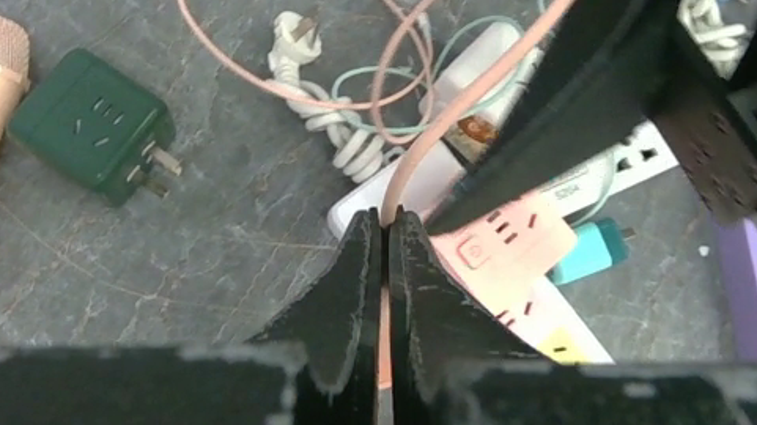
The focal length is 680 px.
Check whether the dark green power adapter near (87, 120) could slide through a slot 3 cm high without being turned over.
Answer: Nope.
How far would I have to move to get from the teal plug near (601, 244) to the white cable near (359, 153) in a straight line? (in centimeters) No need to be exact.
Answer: 15
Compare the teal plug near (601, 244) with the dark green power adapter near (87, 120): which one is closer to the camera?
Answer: dark green power adapter
